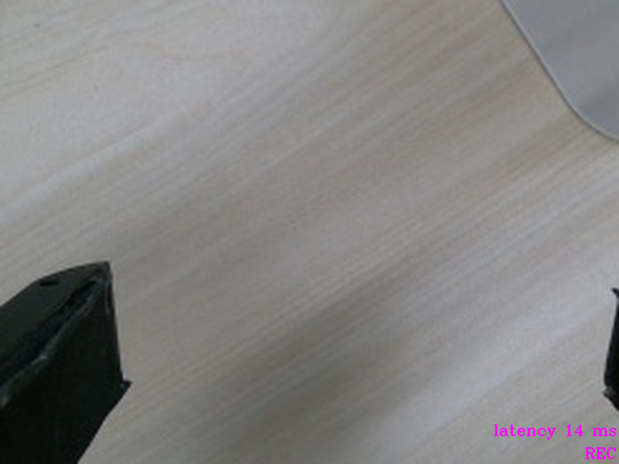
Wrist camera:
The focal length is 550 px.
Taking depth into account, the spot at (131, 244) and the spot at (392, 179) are 8 cm apart.
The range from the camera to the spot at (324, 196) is 17 cm.
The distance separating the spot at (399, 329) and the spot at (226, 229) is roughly 6 cm.
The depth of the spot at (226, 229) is 16 cm.
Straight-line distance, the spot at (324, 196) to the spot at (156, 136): 5 cm.
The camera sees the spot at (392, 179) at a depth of 17 cm.
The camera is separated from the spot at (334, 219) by 17 cm.
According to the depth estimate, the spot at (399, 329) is 16 cm from the camera.
